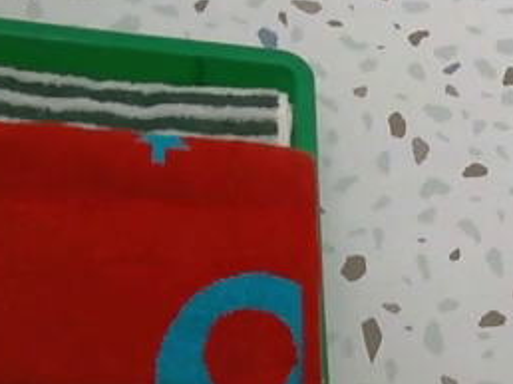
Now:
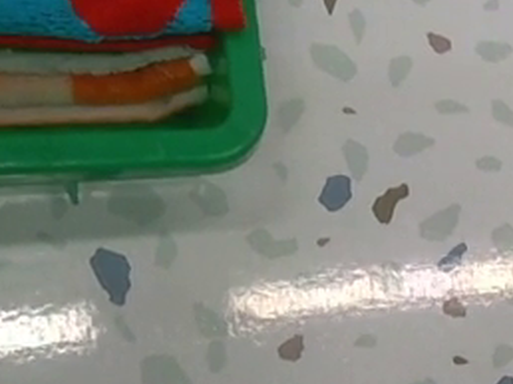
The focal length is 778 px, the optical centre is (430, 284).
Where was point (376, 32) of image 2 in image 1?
[404, 375]
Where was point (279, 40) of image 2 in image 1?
[335, 381]
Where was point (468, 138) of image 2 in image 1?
out of view
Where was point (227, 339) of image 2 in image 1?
out of view
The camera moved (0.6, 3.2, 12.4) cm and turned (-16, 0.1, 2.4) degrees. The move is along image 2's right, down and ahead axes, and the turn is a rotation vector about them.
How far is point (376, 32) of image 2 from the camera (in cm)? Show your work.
Match in image 1: (404, 375)
Lens distortion: small
With the camera's turn undone = (404, 375) rotated by (16, -0.1, -2.4) degrees = (402, 157)
Parallax in y = 157 − 32 = 125 px
Pixels from centre = 157 − 284 = -127 px
Depth = (focal length × move down − pixels from centre × move ahead) ÷ parallax = (778 × 3.2 − (-127) × 12.4) ÷ 125 = (2489.6 − (-1574.8)) ÷ 125 = 4064.4 ÷ 125 = 32.5 cm
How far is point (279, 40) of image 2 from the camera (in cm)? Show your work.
Match in image 1: (335, 381)
Lens distortion: small
With the camera's turn undone = (335, 381) rotated by (16, -0.1, -2.4) degrees = (333, 166)
Parallax in y = 166 − 40 = 126 px
Pixels from centre = 166 − 284 = -118 px
Depth = (focal length × move down − pixels from centre × move ahead) ÷ parallax = (778 × 3.2 − (-118) × 12.4) ÷ 126 = (2489.6 − (-1463.2)) ÷ 126 = 3952.8 ÷ 126 = 31.4 cm
